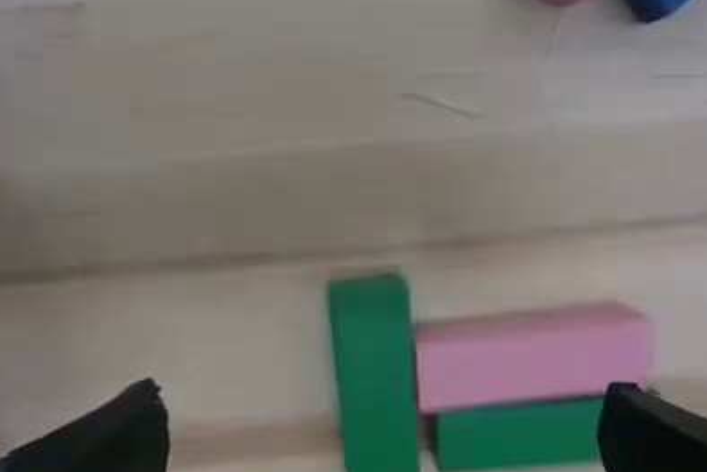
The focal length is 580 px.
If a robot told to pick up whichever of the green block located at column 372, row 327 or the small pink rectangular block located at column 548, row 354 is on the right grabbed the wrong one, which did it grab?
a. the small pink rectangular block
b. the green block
b
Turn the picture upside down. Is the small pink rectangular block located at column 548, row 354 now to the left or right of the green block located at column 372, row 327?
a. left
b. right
a
